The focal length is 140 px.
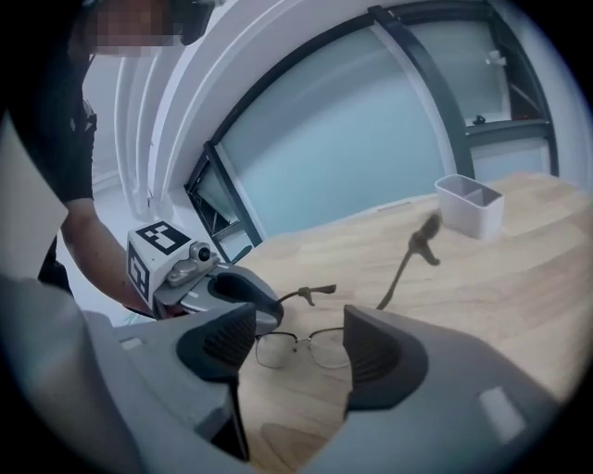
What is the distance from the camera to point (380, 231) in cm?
34.2

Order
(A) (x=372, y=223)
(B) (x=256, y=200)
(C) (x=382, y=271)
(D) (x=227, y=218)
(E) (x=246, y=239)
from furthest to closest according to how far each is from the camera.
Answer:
(D) (x=227, y=218) → (E) (x=246, y=239) → (B) (x=256, y=200) → (A) (x=372, y=223) → (C) (x=382, y=271)

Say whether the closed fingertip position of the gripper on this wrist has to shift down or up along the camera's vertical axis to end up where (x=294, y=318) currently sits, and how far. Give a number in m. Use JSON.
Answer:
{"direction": "down", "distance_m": 0.084}

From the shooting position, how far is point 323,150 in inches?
32.69

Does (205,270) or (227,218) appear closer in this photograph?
(205,270)

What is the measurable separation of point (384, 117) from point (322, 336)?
3.373 ft

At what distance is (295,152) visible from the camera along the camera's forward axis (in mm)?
920

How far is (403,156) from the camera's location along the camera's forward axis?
63.7 centimetres

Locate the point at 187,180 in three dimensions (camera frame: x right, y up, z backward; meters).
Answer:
(-1.531, 0.787, -1.582)

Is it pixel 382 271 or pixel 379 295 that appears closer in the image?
pixel 379 295

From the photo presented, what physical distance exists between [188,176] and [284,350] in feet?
7.208

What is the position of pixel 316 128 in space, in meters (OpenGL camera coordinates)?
(0.125, 0.707, -0.777)

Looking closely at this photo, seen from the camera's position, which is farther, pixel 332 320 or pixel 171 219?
pixel 171 219

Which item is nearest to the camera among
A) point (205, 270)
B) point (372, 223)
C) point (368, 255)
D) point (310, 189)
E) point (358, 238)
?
point (205, 270)

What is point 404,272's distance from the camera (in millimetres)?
191

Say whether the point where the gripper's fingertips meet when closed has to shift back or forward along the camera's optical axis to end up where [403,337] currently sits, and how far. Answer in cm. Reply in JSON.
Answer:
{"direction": "back", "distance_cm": 6.5}

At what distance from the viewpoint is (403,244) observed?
25.0 cm

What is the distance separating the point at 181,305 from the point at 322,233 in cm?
47.4

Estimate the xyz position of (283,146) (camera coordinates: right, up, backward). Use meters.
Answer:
(-0.099, 0.665, -0.931)

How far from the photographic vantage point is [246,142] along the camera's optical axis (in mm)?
1038

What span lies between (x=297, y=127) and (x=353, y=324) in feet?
3.596

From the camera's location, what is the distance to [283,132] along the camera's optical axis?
0.876 m

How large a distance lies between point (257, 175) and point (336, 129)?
2.464 ft

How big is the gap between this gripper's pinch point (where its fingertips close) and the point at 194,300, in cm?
9.7

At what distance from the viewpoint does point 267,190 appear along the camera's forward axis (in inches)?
46.66

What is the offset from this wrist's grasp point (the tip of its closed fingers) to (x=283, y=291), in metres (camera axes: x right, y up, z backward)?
(-0.025, -0.070, -0.192)

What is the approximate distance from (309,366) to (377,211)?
0.515 m
